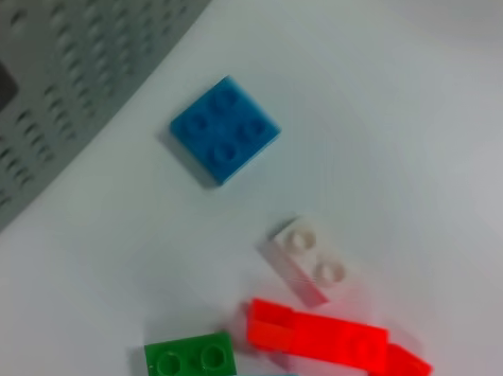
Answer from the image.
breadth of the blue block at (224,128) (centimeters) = 3
